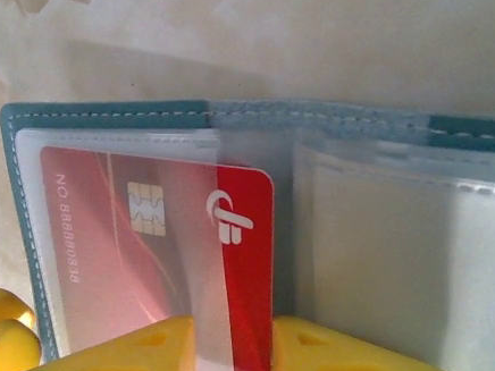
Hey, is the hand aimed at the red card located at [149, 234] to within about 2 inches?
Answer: yes
